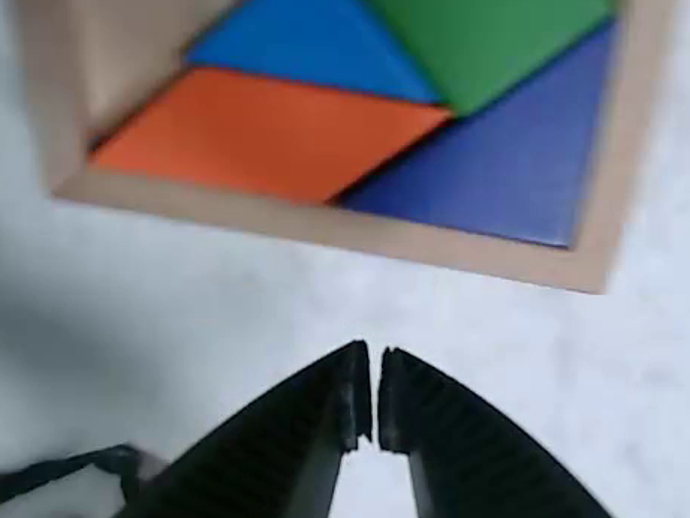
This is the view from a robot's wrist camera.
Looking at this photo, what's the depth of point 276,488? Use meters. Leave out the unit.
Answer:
0.092
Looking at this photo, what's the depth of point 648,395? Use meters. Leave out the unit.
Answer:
0.175
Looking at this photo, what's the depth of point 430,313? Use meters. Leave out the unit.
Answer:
0.175
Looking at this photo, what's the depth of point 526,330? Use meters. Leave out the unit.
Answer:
0.173
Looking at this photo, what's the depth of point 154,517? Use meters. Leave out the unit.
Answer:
0.088
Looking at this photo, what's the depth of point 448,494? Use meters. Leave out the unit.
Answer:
0.090
